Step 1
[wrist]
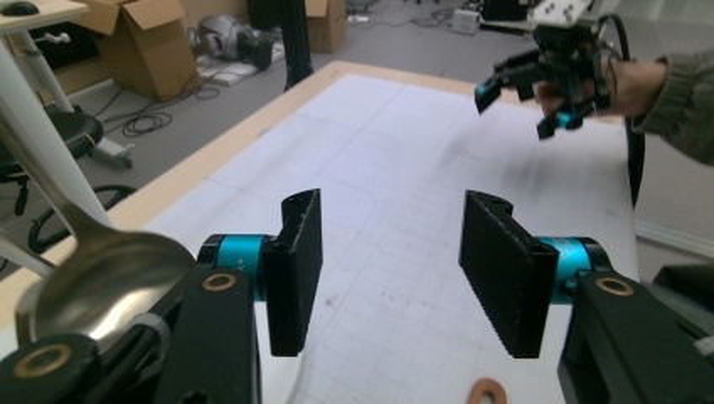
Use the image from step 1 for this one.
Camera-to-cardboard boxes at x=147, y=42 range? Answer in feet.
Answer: 6 ft
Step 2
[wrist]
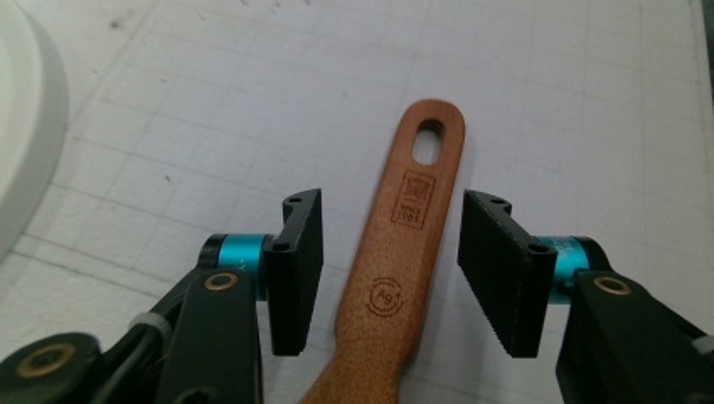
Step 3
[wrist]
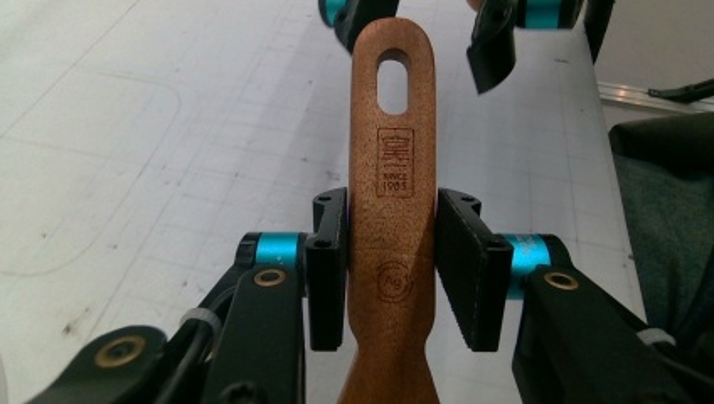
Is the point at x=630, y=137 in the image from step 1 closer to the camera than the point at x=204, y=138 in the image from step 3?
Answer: no
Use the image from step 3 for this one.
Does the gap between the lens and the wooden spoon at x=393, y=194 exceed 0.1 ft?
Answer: yes
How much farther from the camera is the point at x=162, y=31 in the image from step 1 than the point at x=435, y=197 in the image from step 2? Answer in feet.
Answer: 6 ft
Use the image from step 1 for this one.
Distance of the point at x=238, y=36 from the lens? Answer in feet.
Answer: 8 ft
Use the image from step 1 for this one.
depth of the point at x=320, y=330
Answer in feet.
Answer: 1 ft
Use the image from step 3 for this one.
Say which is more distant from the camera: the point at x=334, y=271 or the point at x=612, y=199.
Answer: the point at x=612, y=199
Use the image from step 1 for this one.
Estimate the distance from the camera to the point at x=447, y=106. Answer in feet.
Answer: 2 ft
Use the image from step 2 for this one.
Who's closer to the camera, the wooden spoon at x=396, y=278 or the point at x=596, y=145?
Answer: the wooden spoon at x=396, y=278
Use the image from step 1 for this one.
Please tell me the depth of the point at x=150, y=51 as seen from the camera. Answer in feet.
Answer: 6 ft
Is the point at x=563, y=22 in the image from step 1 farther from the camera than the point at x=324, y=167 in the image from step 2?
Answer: yes
